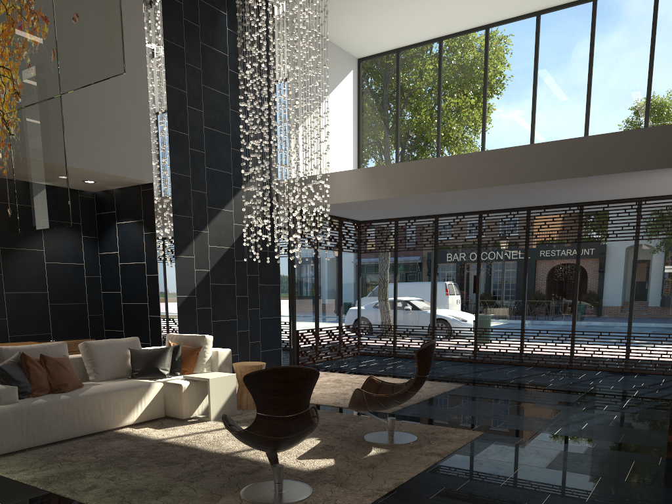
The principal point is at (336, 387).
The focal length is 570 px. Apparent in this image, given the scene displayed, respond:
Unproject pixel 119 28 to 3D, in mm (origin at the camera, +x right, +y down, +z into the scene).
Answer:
(-860, -1430, 2252)

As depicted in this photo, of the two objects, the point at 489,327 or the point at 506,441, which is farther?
the point at 489,327

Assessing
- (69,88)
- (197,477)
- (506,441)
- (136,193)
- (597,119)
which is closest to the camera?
(69,88)

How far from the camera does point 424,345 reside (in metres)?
5.22

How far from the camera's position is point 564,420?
19.6 ft

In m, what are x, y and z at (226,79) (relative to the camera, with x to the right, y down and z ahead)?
(-1.63, -4.59, 8.43)

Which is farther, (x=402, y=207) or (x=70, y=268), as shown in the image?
(x=402, y=207)

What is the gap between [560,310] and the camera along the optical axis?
9.90 metres

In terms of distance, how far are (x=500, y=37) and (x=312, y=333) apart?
6084 mm

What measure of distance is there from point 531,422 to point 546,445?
912mm

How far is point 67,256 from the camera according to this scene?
7.97 metres

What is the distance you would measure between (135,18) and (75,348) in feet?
13.8

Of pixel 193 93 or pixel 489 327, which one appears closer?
pixel 193 93

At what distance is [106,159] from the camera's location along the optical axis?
692 cm

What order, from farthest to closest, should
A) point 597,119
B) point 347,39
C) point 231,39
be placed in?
point 347,39, point 597,119, point 231,39

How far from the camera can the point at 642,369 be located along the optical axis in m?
9.29

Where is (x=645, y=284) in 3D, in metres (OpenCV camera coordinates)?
(4.99, -1.67, 9.13)

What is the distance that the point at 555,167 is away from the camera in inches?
295

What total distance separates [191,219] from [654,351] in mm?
7550

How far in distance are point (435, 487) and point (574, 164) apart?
5495 millimetres

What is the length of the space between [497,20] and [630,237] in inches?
173

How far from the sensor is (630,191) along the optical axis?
8.38m

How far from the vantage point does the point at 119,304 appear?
8.27 metres
